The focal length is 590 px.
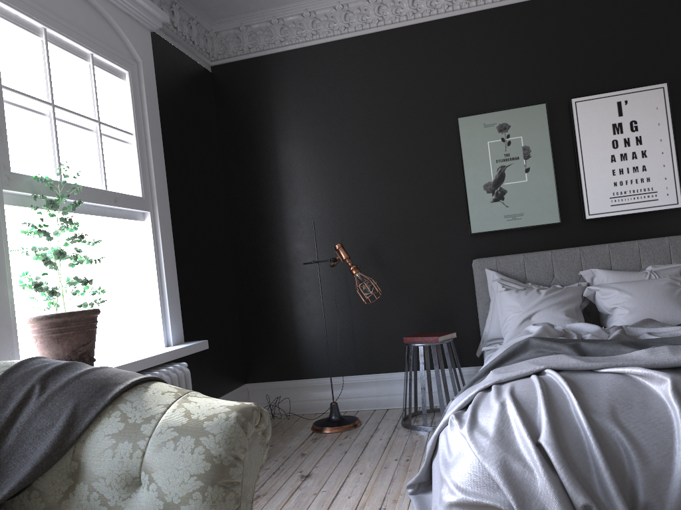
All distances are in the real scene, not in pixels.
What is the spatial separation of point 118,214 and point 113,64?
1.04 m

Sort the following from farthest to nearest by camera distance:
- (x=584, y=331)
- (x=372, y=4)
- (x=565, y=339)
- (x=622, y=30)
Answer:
(x=372, y=4), (x=622, y=30), (x=584, y=331), (x=565, y=339)

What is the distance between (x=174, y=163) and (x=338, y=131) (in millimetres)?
1587

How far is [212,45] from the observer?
5830 millimetres

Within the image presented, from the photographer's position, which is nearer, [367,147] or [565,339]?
[565,339]

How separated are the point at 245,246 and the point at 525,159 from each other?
2.76 meters

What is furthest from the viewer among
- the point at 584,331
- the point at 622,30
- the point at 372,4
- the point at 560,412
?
the point at 372,4

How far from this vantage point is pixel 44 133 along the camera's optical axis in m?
3.32

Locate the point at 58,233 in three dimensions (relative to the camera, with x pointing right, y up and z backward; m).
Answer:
(-1.50, 0.18, -3.14)

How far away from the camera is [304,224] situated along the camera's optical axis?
570 centimetres

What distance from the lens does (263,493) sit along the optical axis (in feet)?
11.9

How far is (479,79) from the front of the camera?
210 inches

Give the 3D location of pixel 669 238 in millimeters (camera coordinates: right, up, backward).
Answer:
(2707, 237, -4853)

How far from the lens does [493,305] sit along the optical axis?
16.4ft

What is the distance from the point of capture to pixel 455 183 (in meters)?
5.38

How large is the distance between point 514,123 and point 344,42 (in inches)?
69.8

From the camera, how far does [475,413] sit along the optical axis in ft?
9.38

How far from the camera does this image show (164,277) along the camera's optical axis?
431 cm

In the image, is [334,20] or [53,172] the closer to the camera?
[53,172]

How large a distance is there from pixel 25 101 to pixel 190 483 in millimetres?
2594

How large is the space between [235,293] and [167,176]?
150 cm

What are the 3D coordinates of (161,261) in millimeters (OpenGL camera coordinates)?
(-1308, 35, -4318)
